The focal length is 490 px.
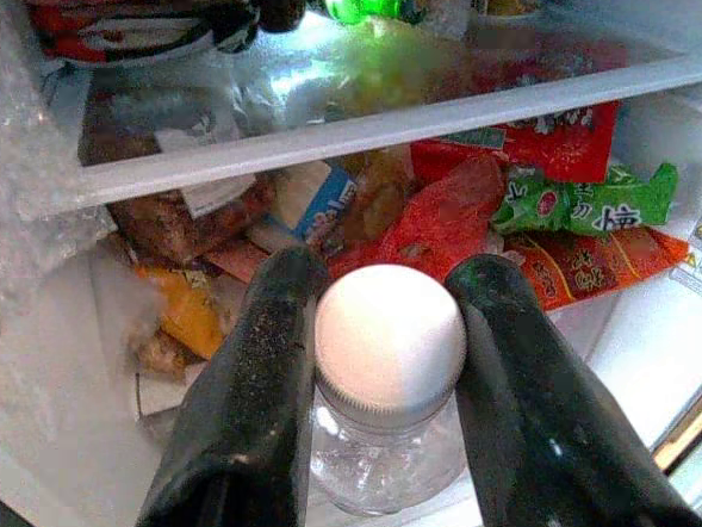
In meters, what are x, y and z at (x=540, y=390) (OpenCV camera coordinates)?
(0.024, 0.016, 0.063)

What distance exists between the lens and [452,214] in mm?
441

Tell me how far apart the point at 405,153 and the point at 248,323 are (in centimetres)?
41.4

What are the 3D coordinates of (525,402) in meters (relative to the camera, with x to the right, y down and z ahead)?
(0.022, 0.018, 0.063)

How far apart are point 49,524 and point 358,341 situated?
0.275 metres

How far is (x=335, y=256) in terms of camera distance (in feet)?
1.582

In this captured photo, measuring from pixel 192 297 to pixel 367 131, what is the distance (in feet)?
0.669

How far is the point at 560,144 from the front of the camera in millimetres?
433

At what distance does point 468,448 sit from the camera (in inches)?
3.39

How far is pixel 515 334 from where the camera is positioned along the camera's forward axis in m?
0.072

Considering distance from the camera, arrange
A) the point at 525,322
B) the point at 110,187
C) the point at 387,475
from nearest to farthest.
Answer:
1. the point at 525,322
2. the point at 387,475
3. the point at 110,187

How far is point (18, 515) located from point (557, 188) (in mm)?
454

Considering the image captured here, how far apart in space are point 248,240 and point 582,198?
317 millimetres

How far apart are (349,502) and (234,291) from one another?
334mm

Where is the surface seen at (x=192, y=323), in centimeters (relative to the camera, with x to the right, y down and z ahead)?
(-13.4, 5.1, 41.1)

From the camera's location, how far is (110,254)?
1.126 feet

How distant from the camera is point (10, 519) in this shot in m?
0.242

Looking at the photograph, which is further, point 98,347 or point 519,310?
point 98,347

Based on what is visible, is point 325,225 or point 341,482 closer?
point 341,482

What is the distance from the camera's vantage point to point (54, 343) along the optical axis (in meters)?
0.273

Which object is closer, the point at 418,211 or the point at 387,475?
the point at 387,475

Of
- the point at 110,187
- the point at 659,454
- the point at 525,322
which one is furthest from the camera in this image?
the point at 659,454

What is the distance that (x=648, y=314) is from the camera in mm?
557
